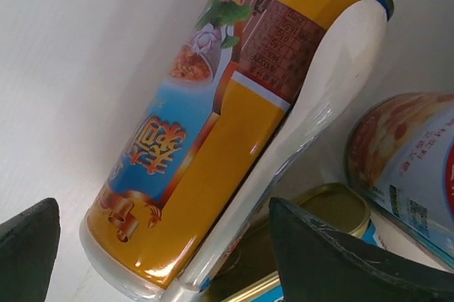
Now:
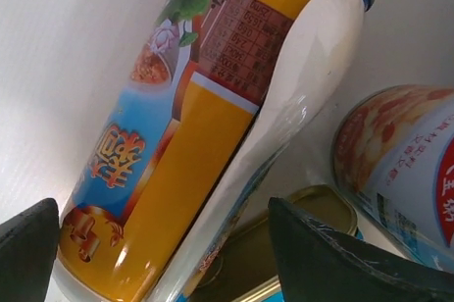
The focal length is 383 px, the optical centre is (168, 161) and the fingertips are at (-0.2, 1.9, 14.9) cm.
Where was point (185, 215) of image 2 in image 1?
[218, 202]
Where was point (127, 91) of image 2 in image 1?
[168, 87]
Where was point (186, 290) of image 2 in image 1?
[212, 273]
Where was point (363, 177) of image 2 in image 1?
[376, 172]
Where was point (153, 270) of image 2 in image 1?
[186, 251]
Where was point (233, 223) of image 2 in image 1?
[257, 212]
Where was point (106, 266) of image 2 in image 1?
[143, 246]
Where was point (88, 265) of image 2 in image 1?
[126, 245]
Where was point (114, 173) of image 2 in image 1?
[154, 160]
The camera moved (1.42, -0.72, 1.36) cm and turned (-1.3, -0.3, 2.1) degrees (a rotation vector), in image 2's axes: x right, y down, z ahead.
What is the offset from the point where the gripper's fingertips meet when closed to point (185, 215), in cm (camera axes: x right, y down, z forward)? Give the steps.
In image 1: (218, 202)
Lens distortion: small
Corrected for the turn = (218, 202) rotated by (1.3, 0.3, -2.1) degrees = (221, 191)
Shift in x = 221 - 185 = 36 px
Pixels from centre = 221 - 168 = 53 px
Depth = (focal length · move right - pixels from centre · move ahead) / shift = (383 · 1.42 - 53 · 1.36) / 36 = (543.86 - 72.08) / 36 = 471.78 / 36 = 13.1 cm
Right of the camera = (x - centre x) · depth / focal length = (185 - 168) · 13.1 / 383 = 0.6 cm
Down from the camera = (y - centre y) · depth / focal length = (215 - 161) · 13.1 / 383 = 1.8 cm
Offset = (right, down, depth) - fingertips = (0.6, 1.8, 13.1) - (-0.2, 1.9, 14.9) = (0.8, -0.1, -1.8) cm
Is that point where the fingertips would close? maybe
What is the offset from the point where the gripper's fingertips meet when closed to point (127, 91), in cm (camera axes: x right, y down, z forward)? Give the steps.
In image 1: (168, 87)
Lens distortion: small
Corrected for the turn = (168, 87) rotated by (1.3, 0.3, -2.1) degrees = (167, 78)
Shift in x = 167 - 127 = 40 px
Pixels from centre = 167 - 168 = -1 px
Depth = (focal length · move right - pixels from centre · move ahead) / shift = (383 · 1.42 - (-1) · 1.36) / 40 = (543.86 - (-1.36)) / 40 = 545.22 / 40 = 13.6 cm
Right of the camera = (x - centre x) · depth / focal length = (127 - 168) · 13.6 / 383 = -1.5 cm
Down from the camera = (y - centre y) · depth / focal length = (91 - 161) · 13.6 / 383 = -2.5 cm
Offset = (right, down, depth) - fingertips = (-1.5, -2.5, 13.6) - (-0.2, 1.9, 14.9) = (-1.3, -4.4, -1.3) cm
Is that point where the fingertips would close? no
